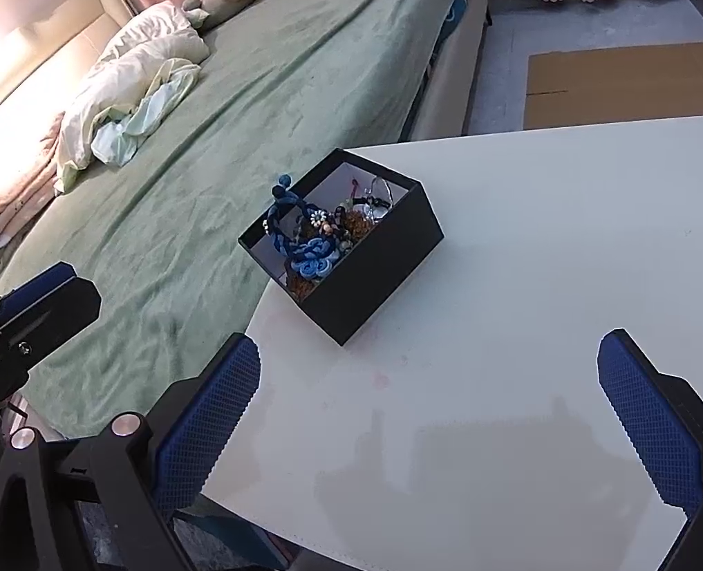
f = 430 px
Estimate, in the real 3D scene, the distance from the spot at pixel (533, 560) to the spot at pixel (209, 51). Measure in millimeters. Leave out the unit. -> 1465
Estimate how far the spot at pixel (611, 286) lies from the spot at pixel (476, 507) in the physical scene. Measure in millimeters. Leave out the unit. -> 159
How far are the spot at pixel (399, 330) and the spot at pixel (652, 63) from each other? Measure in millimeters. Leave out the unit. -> 1229
